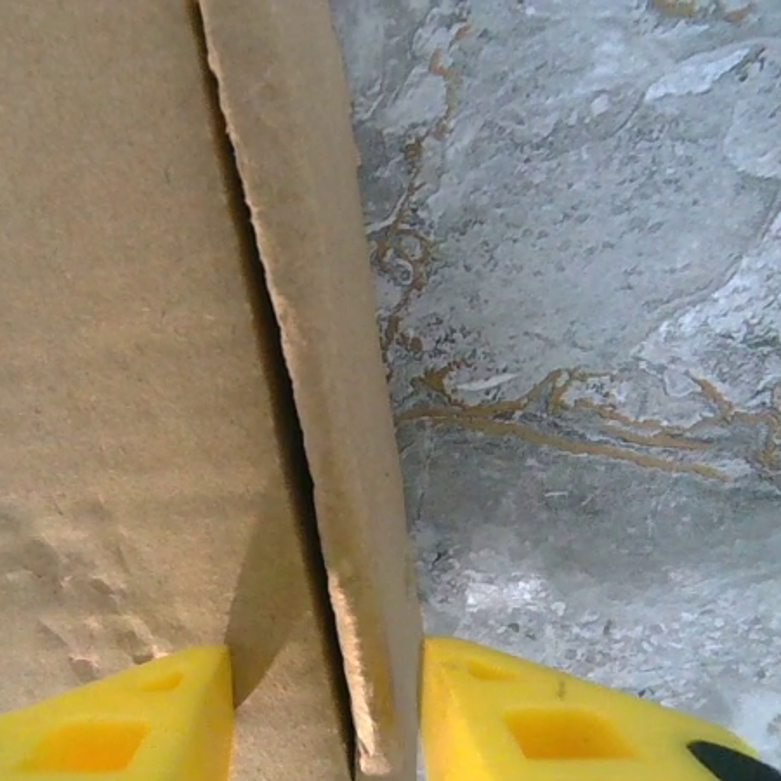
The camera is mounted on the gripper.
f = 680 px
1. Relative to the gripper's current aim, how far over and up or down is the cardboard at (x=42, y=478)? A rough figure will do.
4 cm to the left, 2 cm up
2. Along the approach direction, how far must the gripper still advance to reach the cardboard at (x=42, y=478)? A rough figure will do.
2 cm
